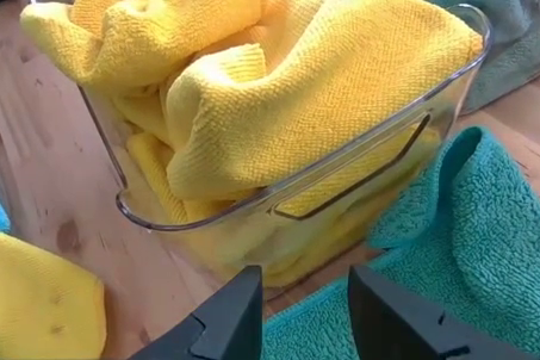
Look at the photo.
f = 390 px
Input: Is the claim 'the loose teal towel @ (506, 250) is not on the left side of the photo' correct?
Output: Yes.
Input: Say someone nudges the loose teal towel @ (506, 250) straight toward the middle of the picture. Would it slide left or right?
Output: Left.
